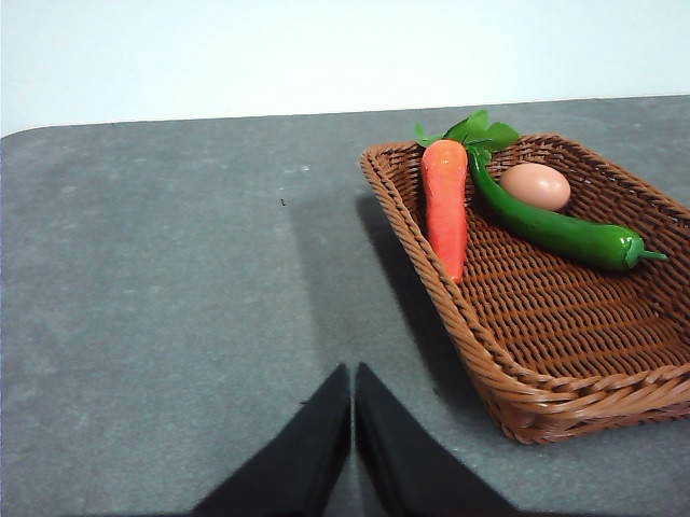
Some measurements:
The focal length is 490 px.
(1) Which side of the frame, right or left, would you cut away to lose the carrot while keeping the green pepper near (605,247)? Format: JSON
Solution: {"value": "left"}
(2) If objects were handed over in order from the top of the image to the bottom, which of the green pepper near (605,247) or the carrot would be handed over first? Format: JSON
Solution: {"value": "the carrot"}
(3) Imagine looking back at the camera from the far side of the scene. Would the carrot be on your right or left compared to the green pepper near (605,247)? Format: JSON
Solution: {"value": "right"}
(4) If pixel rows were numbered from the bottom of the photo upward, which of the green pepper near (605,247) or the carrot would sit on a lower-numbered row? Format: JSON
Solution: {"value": "the green pepper"}
